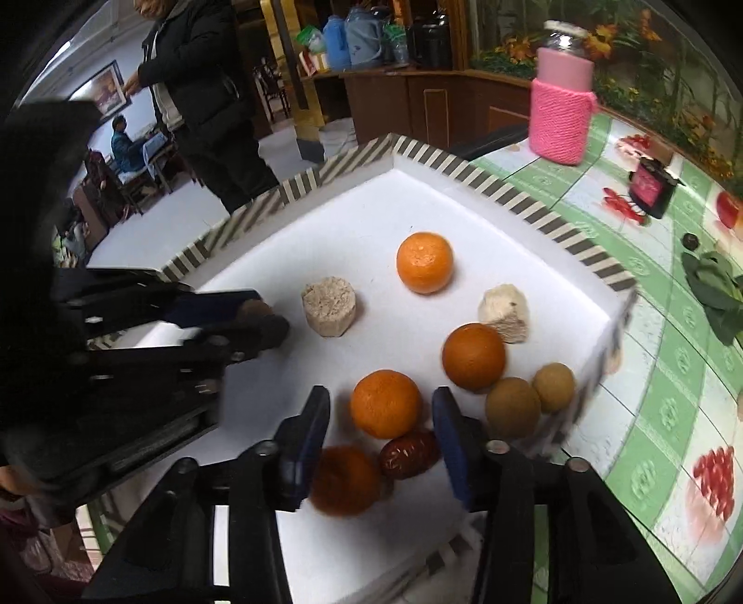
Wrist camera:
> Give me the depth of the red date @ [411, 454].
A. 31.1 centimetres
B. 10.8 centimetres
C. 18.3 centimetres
B
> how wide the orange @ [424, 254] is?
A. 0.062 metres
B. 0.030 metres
B
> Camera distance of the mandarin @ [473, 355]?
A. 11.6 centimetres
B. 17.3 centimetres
A
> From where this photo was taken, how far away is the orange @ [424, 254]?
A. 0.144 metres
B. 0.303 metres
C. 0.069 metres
A
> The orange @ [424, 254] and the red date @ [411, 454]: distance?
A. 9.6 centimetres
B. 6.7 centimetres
A
